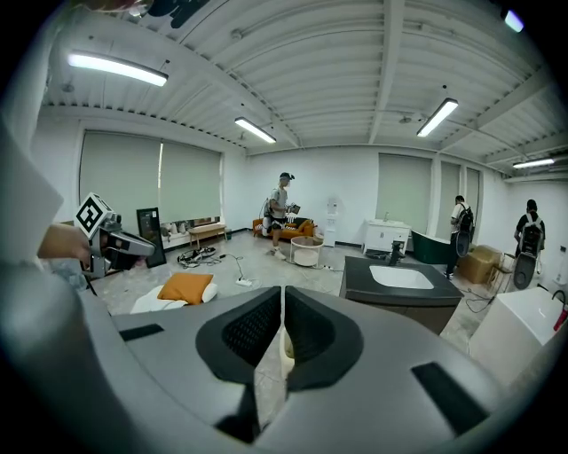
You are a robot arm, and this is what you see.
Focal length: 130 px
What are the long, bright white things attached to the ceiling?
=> They are ceiling lights.
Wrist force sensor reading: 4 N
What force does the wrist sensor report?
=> 4 N
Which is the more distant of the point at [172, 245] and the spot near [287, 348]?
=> the point at [172, 245]
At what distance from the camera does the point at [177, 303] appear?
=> ~0.88 meters
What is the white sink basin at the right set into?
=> A dark countertop
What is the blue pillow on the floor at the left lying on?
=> The pillow is orange, not blue, and it is lying on something white.
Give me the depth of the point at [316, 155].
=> ~3.51 meters
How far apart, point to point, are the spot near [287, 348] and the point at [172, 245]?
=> ~3.29 meters
